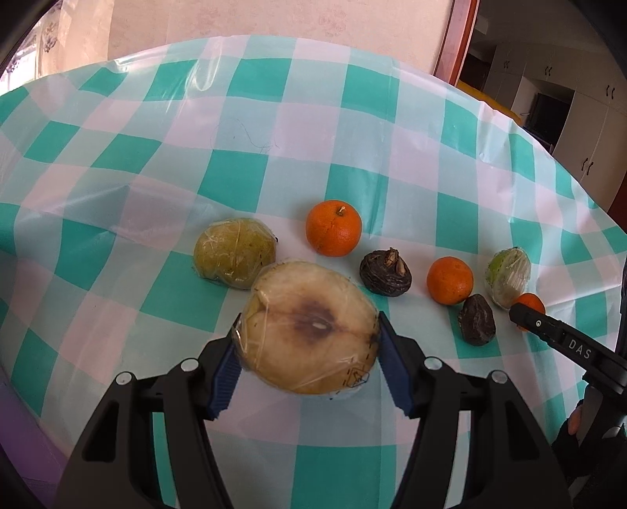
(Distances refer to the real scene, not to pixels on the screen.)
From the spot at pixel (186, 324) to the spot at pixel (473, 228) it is 27.5 cm.
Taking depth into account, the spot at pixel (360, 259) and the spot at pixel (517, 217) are 22.1 cm apart.
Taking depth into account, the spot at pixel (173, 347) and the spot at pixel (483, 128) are 37.0 cm apart.
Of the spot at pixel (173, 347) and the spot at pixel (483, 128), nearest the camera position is the spot at pixel (173, 347).
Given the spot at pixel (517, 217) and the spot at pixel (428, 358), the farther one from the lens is the spot at pixel (517, 217).
